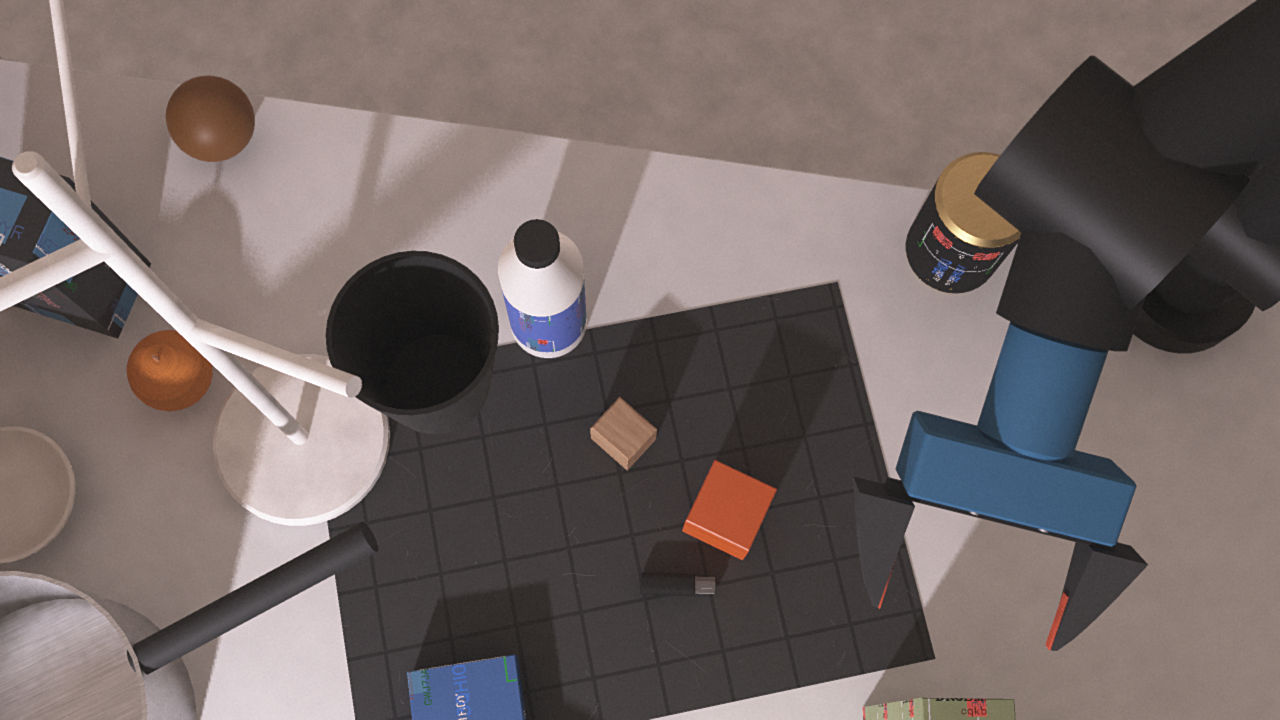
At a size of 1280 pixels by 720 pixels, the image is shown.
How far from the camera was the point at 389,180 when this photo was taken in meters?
1.075

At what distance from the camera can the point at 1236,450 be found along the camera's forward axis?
3.367ft

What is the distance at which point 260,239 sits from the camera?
1059mm

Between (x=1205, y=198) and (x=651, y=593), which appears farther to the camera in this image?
(x=651, y=593)

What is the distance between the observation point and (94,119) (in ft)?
3.558

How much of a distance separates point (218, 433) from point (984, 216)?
583 millimetres

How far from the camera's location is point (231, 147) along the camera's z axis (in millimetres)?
1038

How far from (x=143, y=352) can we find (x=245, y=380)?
18.4cm

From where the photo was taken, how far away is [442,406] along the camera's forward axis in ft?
2.258

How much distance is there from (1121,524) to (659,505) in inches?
16.99

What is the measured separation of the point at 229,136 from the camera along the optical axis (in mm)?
1030

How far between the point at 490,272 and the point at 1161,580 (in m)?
0.559

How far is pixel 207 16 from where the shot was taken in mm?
1889

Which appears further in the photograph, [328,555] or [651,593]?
[651,593]

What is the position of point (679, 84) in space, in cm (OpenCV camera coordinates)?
(5.5, -38.5, 187.4)

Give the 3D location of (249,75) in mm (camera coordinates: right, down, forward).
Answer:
(-543, -396, 1865)

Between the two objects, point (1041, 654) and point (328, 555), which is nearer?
point (328, 555)
